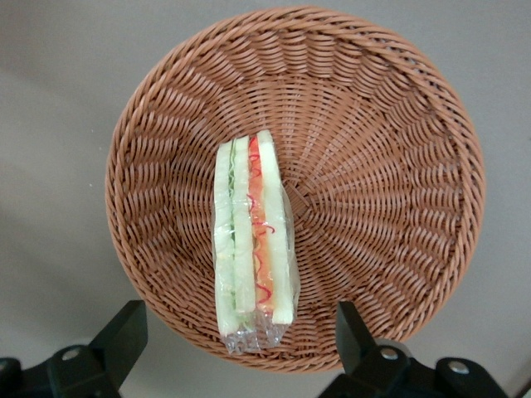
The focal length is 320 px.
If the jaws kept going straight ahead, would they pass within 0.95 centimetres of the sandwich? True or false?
false
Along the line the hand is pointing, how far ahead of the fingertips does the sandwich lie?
~5.6 centimetres
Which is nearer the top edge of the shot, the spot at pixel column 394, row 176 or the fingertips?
the spot at pixel column 394, row 176
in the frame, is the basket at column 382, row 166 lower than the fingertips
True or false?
false
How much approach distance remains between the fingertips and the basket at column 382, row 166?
~12.2 centimetres
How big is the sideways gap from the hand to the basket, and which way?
11.0 centimetres right
